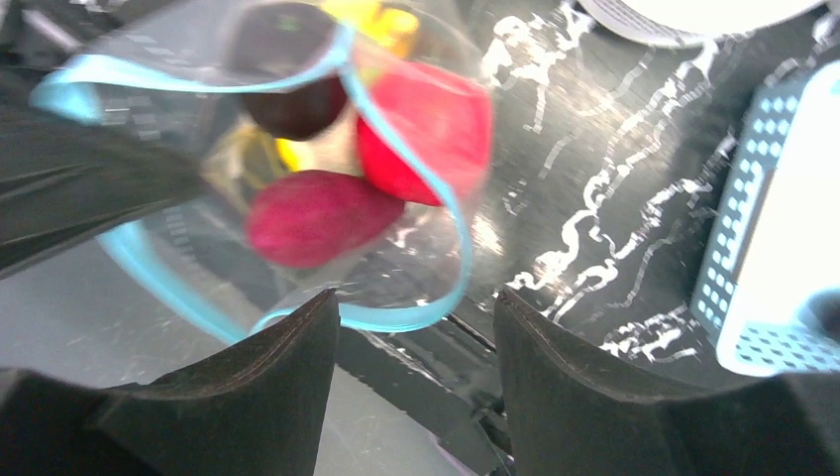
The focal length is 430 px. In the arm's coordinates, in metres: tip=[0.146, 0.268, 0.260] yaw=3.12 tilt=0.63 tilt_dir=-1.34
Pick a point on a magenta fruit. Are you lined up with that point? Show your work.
Magenta fruit: pixel (317, 213)
Where the gripper would land if lowered straight down: (463, 192)
Gap right in the image ~ -0.049 m
Gap up in the image ~ 0.021 m (as if seen from straight overhead; perspective puts the point's pixel below the landing spot)
Image right, in the arm's axes = (cos(yaw), sin(yaw)) = (cos(3.12), sin(3.12)) = (-1.000, 0.022)
Image up, in the arm's axes = (-sin(yaw), cos(yaw)) = (-0.022, -1.000)
Move = gap right * image right + gap up * image up = -0.049 * (-1.000, 0.022) + 0.021 * (-0.022, -1.000) = (0.049, -0.022) m
New position = tip + move = (0.146, 0.268) + (0.049, -0.022) = (0.195, 0.246) m
Length of the move = sqrt(0.049**2 + (-0.022)**2) = 0.054 m
Lined up (within 0.02 m)? 0.054 >= 0.02, so no
